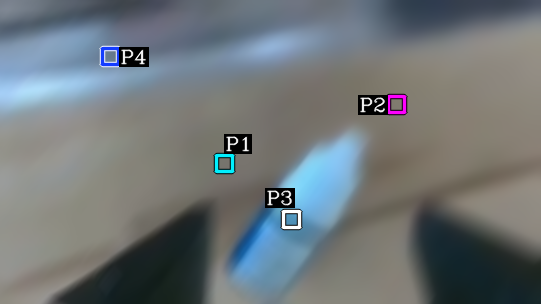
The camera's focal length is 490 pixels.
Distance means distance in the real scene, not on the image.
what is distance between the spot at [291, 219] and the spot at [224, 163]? It comes to 26 mm.
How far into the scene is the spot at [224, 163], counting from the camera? Depth: 139 mm.
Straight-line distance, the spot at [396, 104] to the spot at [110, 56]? About 79 mm apart.
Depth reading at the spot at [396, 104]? Its depth is about 127 mm.
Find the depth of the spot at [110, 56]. The spot at [110, 56] sits about 135 mm away.
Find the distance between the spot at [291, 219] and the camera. Depth: 128 mm.
